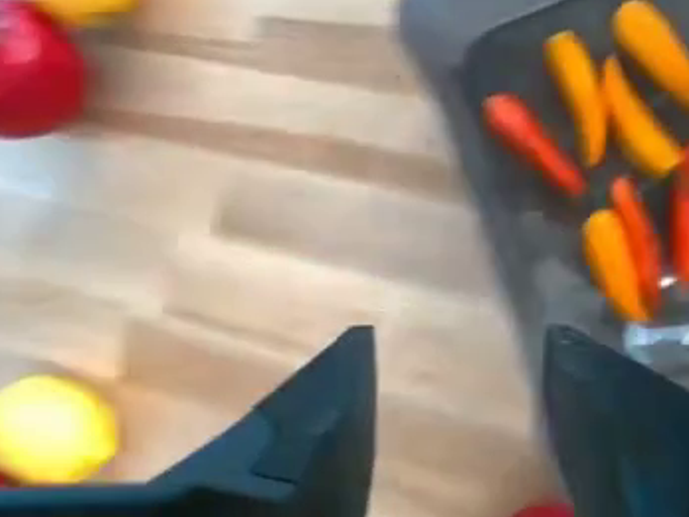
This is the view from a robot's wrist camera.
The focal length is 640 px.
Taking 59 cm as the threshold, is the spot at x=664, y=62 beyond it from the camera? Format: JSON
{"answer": false}

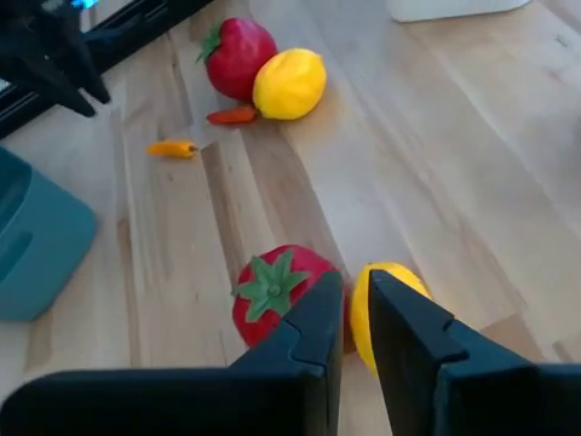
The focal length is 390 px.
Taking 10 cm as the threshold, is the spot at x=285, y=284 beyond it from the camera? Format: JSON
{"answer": true}

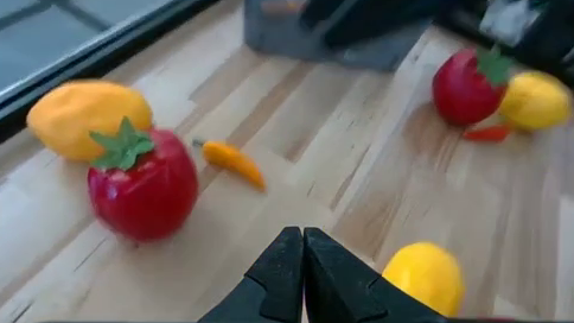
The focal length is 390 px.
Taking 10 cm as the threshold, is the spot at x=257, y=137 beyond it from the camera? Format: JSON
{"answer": true}

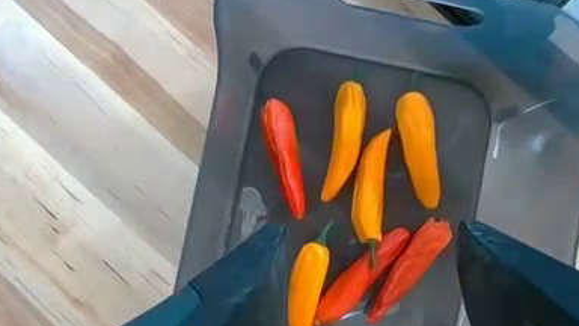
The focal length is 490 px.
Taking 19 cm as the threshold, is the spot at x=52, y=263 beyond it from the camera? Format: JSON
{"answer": true}

